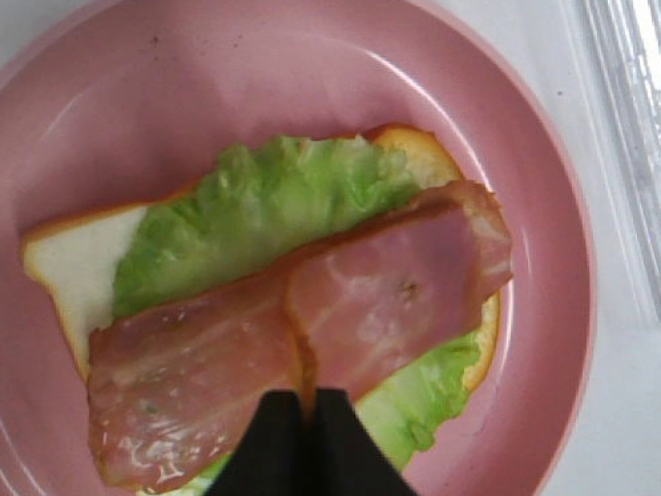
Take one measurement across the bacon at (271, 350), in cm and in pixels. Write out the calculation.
Physical size ≈ 13.3 cm
Edge pixels: (90, 428), (508, 250)
Apparent size = √((508 − 90)² + (428 − 250)²) = 454 px
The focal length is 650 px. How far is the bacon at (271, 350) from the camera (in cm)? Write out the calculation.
Depth = focal length × physical size / apparent size = 650 × 13.3 / 454 = 19.0 cm
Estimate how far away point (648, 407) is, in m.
0.284
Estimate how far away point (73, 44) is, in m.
0.167
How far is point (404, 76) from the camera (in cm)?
21.0
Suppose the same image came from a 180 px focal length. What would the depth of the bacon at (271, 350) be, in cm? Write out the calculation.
Depth = focal length × physical size / apparent size = 180 × 13.3 / 454 = 5.3 cm
